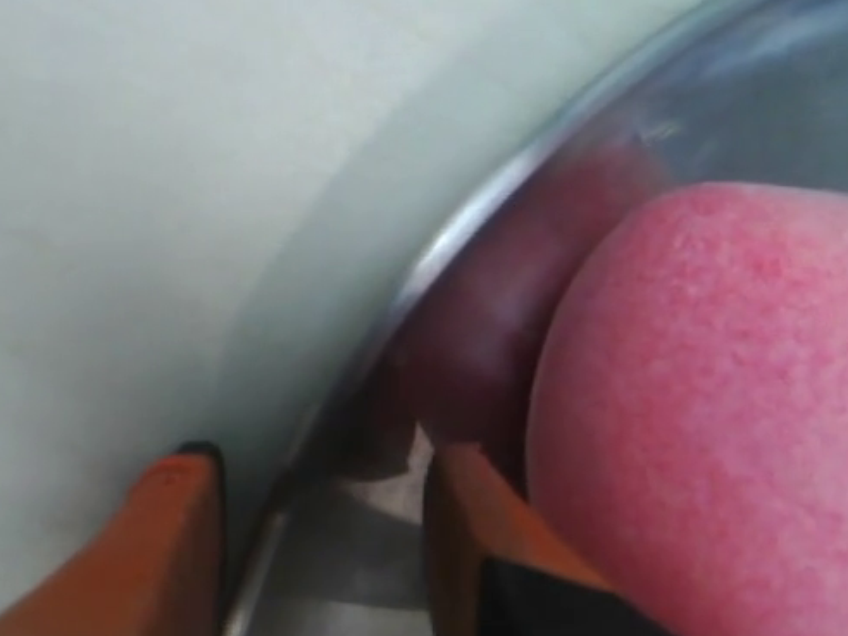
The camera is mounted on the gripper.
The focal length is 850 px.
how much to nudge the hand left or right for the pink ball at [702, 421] 41 mm right
